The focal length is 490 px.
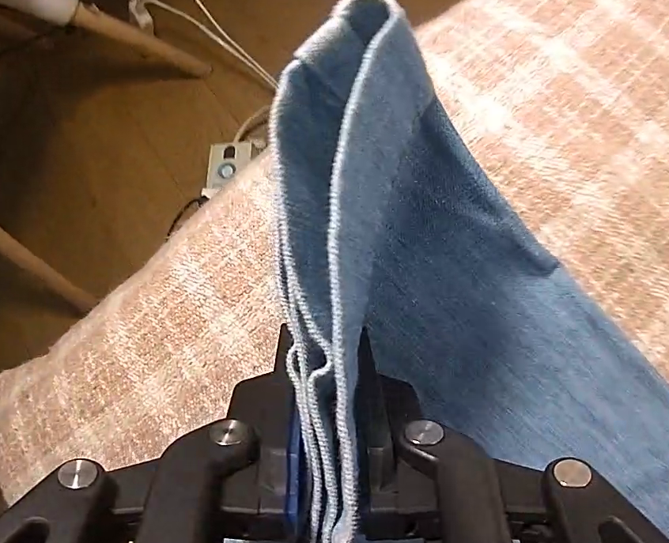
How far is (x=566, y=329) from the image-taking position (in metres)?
0.13

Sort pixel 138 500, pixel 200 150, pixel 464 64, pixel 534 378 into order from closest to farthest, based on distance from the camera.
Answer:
pixel 138 500
pixel 534 378
pixel 464 64
pixel 200 150

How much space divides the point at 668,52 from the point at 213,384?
0.678 ft

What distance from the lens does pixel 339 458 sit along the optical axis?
0.08 metres

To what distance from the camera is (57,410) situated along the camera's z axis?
0.17 metres

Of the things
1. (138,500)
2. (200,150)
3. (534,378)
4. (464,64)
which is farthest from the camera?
(200,150)

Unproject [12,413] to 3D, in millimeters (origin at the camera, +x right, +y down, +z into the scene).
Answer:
(-145, 70, 180)

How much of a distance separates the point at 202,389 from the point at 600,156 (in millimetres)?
153

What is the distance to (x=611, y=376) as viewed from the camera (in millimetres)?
124

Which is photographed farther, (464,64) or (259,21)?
(259,21)

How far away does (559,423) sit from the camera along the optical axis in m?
0.12

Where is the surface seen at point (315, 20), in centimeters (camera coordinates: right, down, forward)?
(-2.4, -33.4, 58.9)

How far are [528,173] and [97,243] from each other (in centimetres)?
60.9

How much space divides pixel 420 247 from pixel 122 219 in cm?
56.9

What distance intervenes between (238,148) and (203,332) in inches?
17.54

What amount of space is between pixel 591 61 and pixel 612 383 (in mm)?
111

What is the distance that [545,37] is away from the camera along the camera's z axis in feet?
0.50

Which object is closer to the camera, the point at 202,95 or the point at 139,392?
the point at 139,392

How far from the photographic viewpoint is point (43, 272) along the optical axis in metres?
0.49

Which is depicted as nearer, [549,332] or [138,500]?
[138,500]

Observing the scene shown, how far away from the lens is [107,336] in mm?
171

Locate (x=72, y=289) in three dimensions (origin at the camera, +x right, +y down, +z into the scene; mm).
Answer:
(-324, 30, 542)

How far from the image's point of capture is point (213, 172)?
568mm
